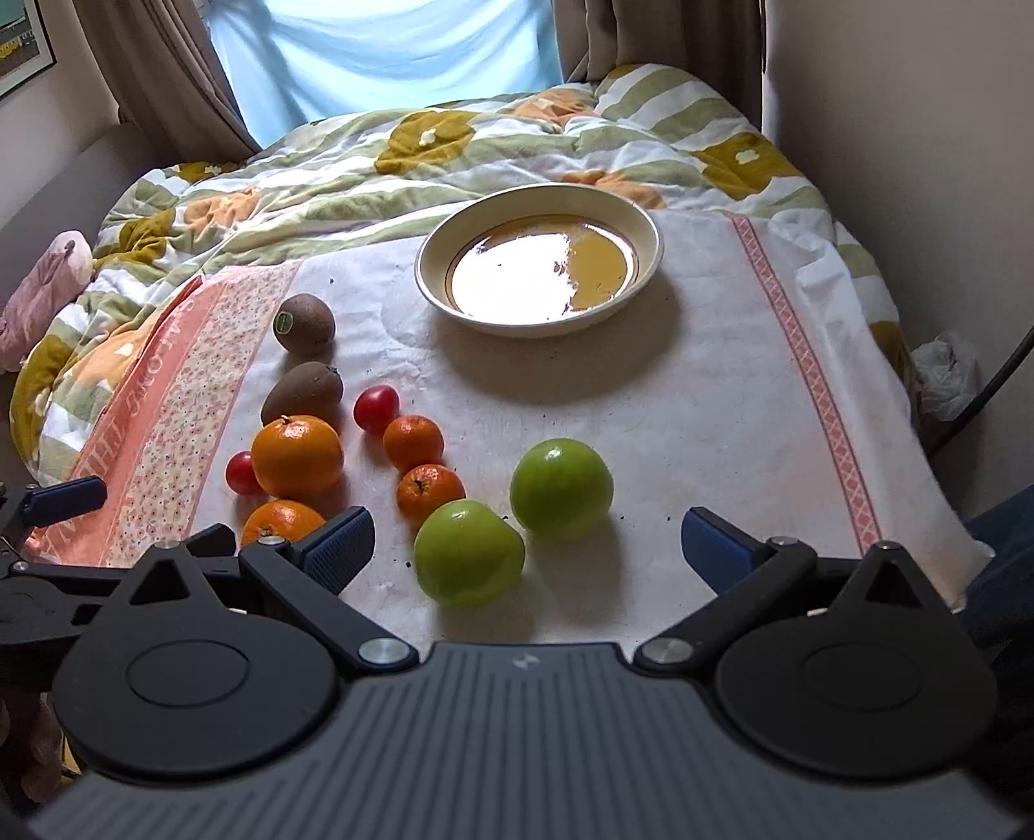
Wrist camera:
Query: Is the green apple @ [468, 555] too wide for the robot's fingers, which open to 9.8 cm? Answer yes or no.
Result: no
Query: For the green apple to reach the bowl @ [622, 217], which vertical direction in the image does it need to move?
Result: up
Query: Is the bowl @ [622, 217] farther from or closer to the camera than the green apple? State which.
Result: farther
